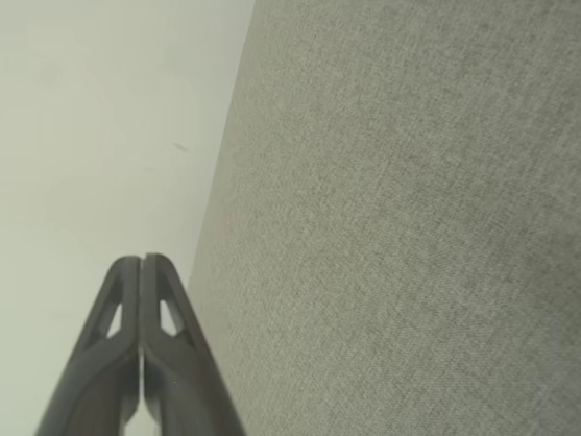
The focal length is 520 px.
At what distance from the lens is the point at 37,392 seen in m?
0.647

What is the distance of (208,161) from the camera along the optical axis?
600 millimetres

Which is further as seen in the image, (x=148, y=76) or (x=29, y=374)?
(x=29, y=374)

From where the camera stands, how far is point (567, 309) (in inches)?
6.34

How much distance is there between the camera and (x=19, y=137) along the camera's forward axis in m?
0.521

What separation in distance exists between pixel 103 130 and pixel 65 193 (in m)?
0.088

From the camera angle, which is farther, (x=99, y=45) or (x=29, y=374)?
(x=29, y=374)

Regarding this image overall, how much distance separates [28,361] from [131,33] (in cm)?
44.6

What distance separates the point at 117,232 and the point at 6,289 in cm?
16.3

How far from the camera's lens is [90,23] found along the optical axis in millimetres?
505

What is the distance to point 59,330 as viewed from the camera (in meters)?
0.625

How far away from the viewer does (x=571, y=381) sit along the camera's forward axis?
15.8 centimetres

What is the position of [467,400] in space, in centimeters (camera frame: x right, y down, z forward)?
(5.8, 6.1, 18.4)

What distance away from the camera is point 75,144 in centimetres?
54.6

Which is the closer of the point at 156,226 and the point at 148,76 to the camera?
the point at 148,76

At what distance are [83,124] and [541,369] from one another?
503 mm

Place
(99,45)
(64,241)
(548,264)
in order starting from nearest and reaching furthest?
1. (548,264)
2. (99,45)
3. (64,241)

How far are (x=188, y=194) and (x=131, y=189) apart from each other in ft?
0.225

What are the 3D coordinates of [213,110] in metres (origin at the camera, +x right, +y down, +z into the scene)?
(-0.087, -0.122, 0.580)

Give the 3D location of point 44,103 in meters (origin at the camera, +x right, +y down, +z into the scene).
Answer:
(-0.264, -0.127, 0.518)

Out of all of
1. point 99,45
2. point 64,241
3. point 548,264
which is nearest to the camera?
point 548,264

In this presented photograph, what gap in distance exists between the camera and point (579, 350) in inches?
6.20

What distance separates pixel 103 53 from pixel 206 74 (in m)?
0.112
